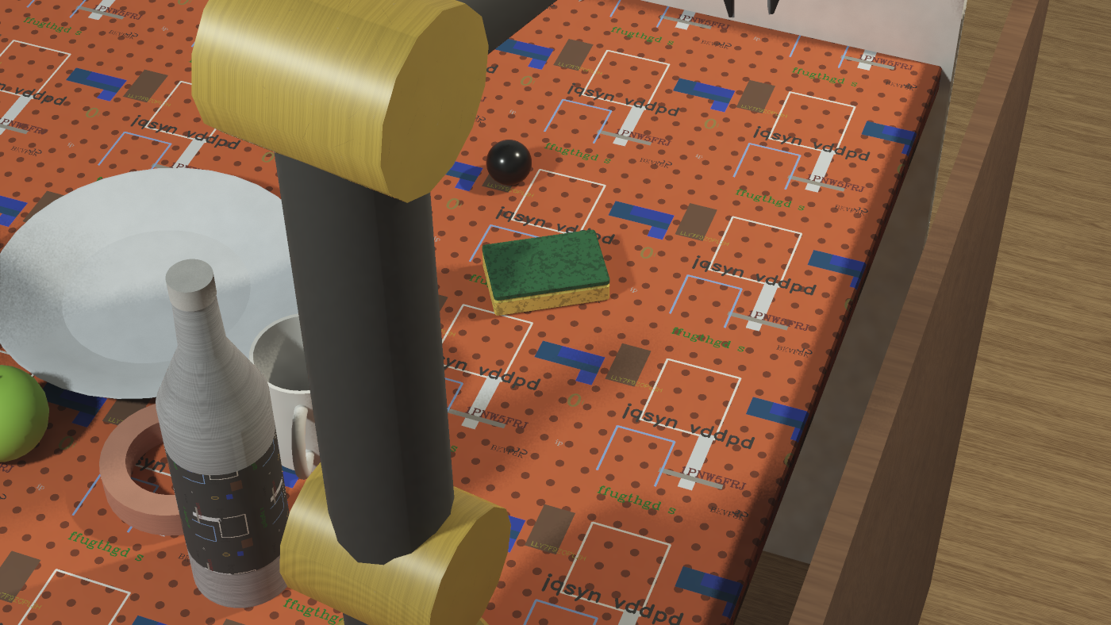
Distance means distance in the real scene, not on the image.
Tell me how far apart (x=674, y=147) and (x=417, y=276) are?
0.765 m

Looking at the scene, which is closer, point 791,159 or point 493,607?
point 493,607

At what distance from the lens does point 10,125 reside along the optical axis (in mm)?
1864

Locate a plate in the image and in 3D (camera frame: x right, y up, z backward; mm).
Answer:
[117,266], at (-368, 39, -1731)

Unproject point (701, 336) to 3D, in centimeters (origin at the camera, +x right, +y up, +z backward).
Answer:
(11.8, -2.0, -167.4)

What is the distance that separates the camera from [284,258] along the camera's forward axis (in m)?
1.721

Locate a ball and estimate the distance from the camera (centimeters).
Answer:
[509,162], 177.4 centimeters

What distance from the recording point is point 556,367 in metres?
1.652

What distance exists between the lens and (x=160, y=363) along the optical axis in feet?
5.420

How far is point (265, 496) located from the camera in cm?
142.1

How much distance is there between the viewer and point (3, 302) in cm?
167.9

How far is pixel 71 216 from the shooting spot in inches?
69.07

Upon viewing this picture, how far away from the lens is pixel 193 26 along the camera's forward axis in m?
1.963

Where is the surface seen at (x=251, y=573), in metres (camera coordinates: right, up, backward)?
(-0.216, -0.185, -1.464)

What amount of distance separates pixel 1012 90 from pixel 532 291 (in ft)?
1.401

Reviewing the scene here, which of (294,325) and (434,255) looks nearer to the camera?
(434,255)

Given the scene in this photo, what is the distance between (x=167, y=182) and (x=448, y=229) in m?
0.247

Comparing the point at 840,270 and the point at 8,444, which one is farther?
the point at 840,270

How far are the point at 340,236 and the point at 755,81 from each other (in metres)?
0.907
